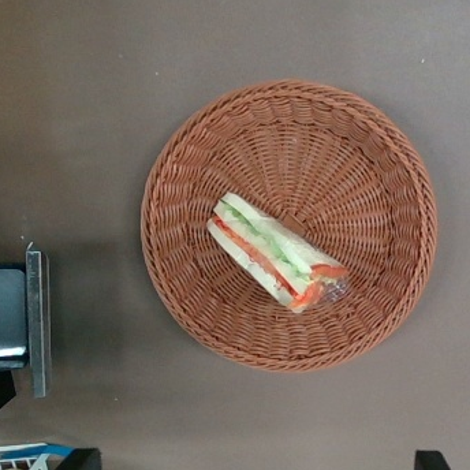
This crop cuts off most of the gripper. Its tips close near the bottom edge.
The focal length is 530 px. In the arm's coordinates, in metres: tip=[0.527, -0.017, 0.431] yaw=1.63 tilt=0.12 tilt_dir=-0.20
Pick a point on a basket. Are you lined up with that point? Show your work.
Basket: pixel (365, 174)
Spot straight below the gripper: (296, 244)
Offset right in the image: about 0.069 m
Offset up in the image: about 0.057 m
Image right, in the arm's axes = (cos(yaw), sin(yaw)) = (cos(1.63), sin(1.63)) = (-0.059, 0.998)
Image up, in the arm's axes = (-sin(yaw), cos(yaw)) = (-0.998, -0.059)
Move = offset right * image right + offset up * image up = 0.069 * (-0.059, 0.998) + 0.057 * (-0.998, -0.059) = (-0.061, 0.065) m
Target = tip + move = (0.527, -0.017) + (-0.061, 0.065) = (0.466, 0.048) m
Distance to move = sqrt((-0.061)^2 + 0.065^2) = 0.089 m
Lined up (within 0.02 m)? 0.089 >= 0.02, so no
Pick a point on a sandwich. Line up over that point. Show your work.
Sandwich: pixel (273, 250)
Spot straight below the gripper: (296, 244)
Offset right in the image: about -0.020 m
Offset up in the image: about -0.006 m
Image right, in the arm's axes = (cos(yaw), sin(yaw)) = (cos(1.63), sin(1.63)) = (-0.059, 0.998)
Image up, in the arm's axes = (-sin(yaw), cos(yaw)) = (-0.998, -0.059)
Move = offset right * image right + offset up * image up = -0.020 * (-0.059, 0.998) + (-0.006) * (-0.998, -0.059) = (0.007, -0.020) m
Target = tip + move = (0.527, -0.017) + (0.007, -0.020) = (0.534, -0.037) m
Distance to move = sqrt(0.007^2 + (-0.020)^2) = 0.021 m
Lined up before moving (within 0.02 m)? 0.021 >= 0.02, so no
